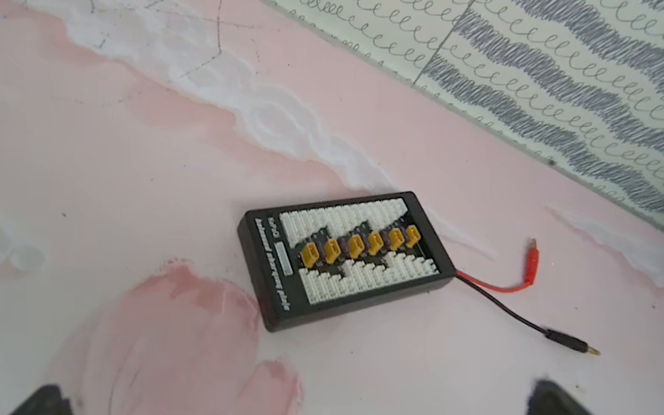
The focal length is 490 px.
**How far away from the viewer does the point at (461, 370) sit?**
34.1 centimeters

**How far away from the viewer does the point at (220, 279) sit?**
29.7 centimeters

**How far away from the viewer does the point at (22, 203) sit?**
26.5 centimeters

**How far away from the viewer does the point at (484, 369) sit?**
35.0 centimeters

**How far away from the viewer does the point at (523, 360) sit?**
36.9 centimeters

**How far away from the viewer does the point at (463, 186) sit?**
44.8 centimeters

